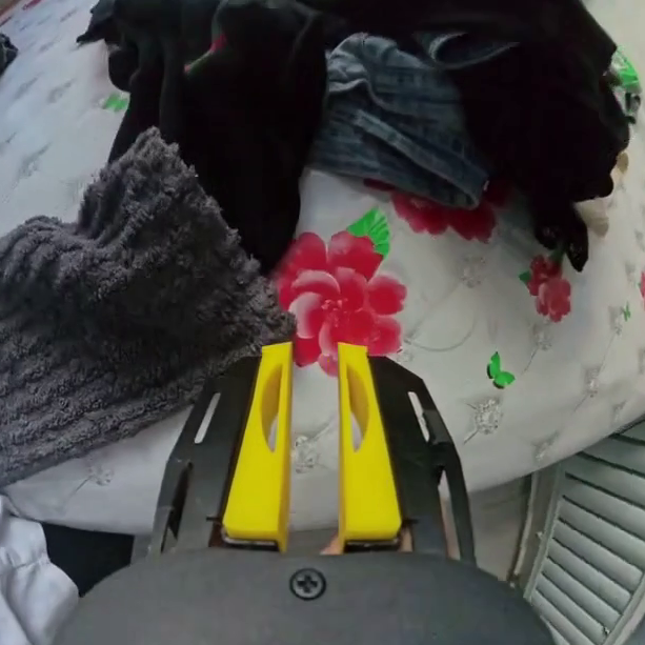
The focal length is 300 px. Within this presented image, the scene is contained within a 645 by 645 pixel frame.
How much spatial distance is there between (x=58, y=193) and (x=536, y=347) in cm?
79.1

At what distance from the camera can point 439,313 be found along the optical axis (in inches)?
15.10

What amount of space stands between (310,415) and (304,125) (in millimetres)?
340

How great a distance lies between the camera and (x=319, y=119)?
310 millimetres

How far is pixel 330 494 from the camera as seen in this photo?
33.4 cm

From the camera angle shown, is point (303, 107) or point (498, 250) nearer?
point (303, 107)

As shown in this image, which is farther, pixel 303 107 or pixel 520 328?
pixel 520 328

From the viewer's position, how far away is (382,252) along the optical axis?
0.378m

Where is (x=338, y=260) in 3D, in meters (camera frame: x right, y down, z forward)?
(0.020, -0.078, 0.369)

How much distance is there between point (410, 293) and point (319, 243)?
0.133 m

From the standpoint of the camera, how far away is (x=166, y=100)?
0.802 ft

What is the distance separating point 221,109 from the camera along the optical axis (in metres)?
0.263

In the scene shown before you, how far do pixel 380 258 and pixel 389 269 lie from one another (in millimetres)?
19

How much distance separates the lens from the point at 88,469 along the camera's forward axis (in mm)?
285

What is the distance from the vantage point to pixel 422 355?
373 millimetres

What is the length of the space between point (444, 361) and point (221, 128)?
1.267 feet

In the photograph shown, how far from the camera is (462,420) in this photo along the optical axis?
0.372 meters

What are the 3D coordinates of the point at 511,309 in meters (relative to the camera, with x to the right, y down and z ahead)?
(0.288, -0.025, 0.404)

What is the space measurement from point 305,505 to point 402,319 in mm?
267

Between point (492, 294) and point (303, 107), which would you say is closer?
point (303, 107)

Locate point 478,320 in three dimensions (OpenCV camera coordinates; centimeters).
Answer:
(22.1, -0.7, 39.2)
